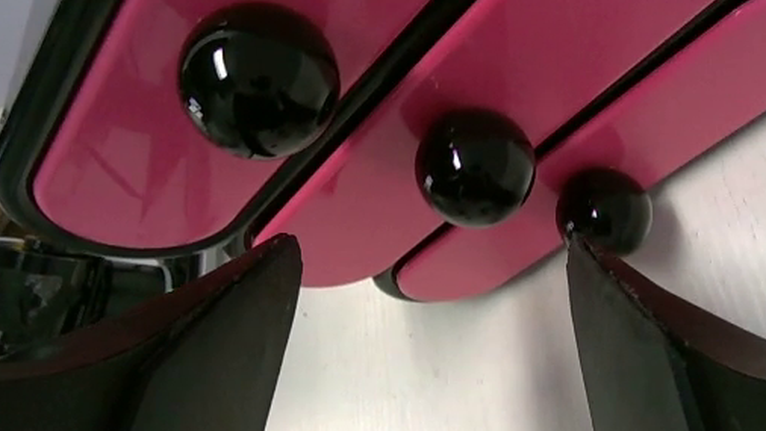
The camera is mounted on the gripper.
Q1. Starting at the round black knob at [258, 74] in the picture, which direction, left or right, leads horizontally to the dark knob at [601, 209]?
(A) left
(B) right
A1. B

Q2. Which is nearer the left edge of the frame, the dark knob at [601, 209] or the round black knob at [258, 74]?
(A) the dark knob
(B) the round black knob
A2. B

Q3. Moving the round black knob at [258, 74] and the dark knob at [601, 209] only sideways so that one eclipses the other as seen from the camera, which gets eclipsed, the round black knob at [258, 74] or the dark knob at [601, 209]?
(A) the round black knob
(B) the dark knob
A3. B

